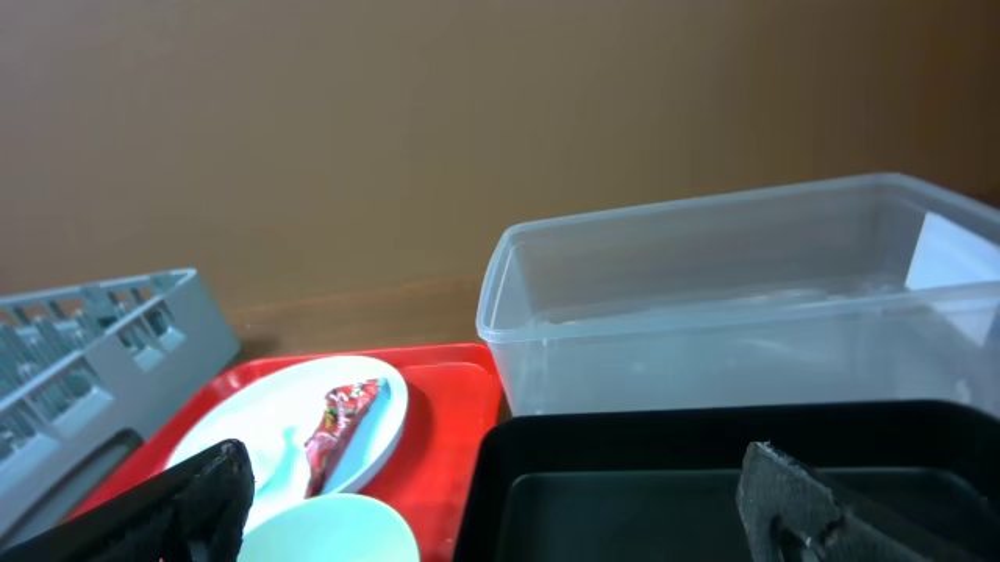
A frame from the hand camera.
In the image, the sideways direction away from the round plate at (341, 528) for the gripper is right.
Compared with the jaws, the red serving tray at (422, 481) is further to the left in the image.
